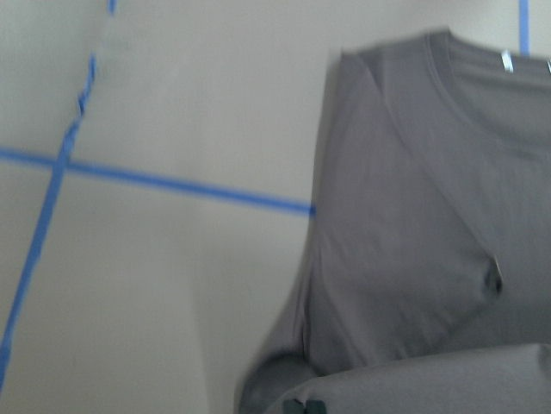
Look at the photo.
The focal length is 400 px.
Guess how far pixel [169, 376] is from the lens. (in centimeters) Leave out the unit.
30.1
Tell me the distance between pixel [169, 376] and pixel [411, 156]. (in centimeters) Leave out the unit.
27.0
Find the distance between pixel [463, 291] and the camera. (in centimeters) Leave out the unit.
33.2
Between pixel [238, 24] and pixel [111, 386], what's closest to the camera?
pixel [111, 386]
